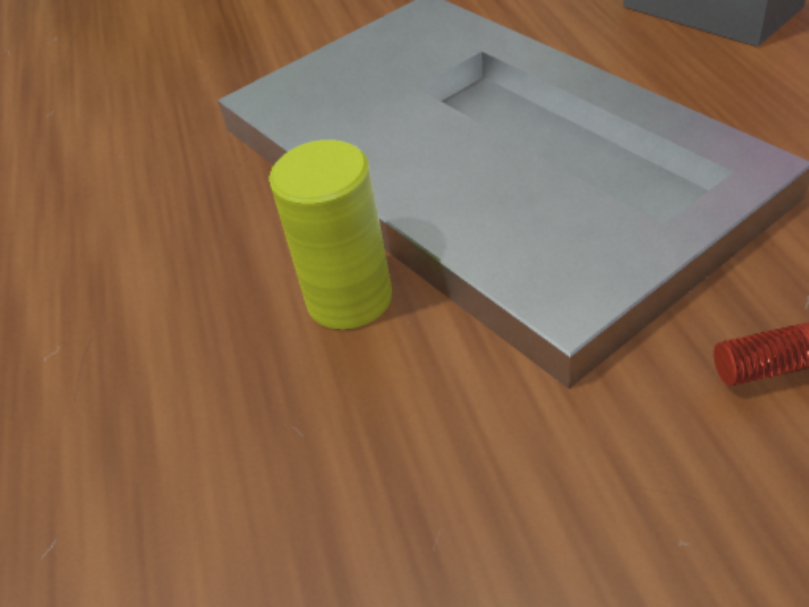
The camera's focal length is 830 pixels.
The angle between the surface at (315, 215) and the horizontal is 90 deg.
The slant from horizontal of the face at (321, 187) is 1 deg.
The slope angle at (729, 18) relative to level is 90 deg.
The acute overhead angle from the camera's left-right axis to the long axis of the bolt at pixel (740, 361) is 11 deg.
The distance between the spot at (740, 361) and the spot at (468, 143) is 4 in.
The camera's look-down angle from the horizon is 46 deg.
